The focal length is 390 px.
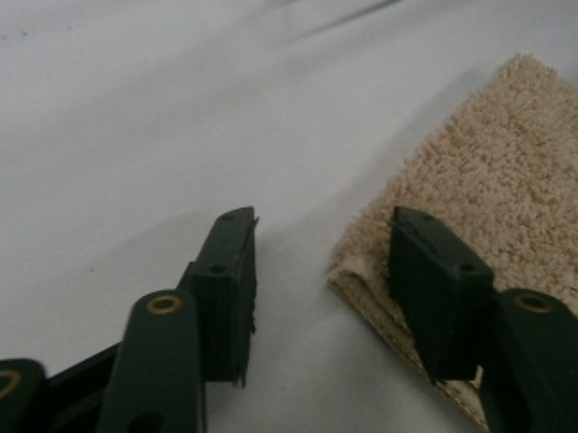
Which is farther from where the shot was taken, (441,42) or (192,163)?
(441,42)

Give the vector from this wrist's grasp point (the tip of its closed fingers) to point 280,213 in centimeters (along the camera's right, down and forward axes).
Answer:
(-1.0, -0.8, 1.1)

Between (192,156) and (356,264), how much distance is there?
6.6 cm

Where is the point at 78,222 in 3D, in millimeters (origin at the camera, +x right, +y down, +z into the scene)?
(-61, 2, 112)

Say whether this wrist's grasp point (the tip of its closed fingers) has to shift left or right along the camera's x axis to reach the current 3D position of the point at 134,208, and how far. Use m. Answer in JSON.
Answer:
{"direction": "left", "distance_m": 0.054}

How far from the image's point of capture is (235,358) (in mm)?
71

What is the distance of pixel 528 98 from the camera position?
0.454ft

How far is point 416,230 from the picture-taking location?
8.5 centimetres

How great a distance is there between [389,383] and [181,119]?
0.344 ft

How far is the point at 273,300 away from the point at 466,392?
0.053 meters

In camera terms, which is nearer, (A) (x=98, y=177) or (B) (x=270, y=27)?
(A) (x=98, y=177)

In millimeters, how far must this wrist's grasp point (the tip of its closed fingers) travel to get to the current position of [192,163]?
48

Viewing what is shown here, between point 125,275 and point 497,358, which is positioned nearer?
point 497,358

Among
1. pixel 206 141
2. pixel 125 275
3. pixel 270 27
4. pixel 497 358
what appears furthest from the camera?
pixel 270 27

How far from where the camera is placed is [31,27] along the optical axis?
13.7 cm

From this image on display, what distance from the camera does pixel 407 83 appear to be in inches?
6.32

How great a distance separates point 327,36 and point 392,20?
0.035 meters

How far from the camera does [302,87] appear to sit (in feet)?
0.489

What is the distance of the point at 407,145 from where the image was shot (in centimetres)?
14.7

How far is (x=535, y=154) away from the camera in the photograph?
12.2 cm

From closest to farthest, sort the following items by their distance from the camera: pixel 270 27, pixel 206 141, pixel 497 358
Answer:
1. pixel 497 358
2. pixel 206 141
3. pixel 270 27

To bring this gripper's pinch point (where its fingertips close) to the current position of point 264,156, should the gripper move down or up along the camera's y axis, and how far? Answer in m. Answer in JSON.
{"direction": "up", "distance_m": 0.028}

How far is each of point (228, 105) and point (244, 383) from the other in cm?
9.2

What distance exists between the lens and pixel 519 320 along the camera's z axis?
63 mm

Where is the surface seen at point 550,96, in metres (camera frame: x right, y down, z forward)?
(0.093, -0.043, 0.141)

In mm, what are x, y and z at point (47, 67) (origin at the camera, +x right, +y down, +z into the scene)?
(-83, -51, 132)

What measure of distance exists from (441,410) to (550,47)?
17.8 cm
